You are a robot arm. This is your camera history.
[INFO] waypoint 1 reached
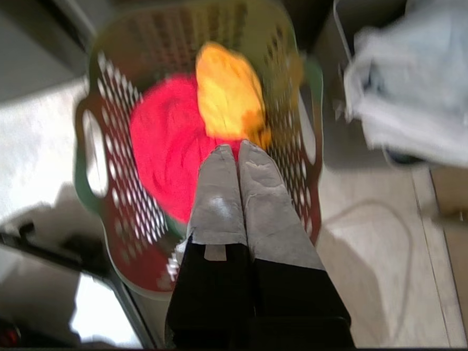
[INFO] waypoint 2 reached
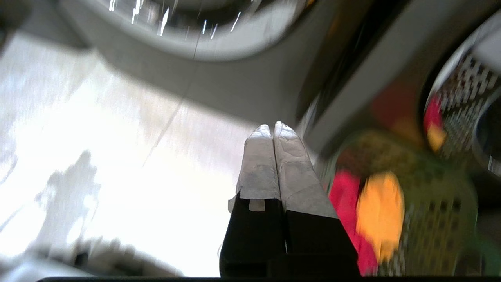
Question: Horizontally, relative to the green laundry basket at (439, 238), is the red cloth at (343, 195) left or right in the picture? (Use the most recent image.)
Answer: left

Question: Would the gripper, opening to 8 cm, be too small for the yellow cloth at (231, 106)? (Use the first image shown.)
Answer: yes

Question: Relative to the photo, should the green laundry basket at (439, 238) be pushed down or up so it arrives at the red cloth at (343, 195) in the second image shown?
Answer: up

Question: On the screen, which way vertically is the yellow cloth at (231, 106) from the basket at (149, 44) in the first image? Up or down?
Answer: down

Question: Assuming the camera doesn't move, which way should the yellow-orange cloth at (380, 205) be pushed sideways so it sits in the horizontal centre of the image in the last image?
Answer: left

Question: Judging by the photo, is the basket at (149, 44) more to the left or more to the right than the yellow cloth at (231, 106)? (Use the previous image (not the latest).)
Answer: left

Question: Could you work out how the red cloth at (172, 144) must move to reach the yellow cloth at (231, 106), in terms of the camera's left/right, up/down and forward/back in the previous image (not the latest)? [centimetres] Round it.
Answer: 10 cm right, 7 cm up, 1 cm forward

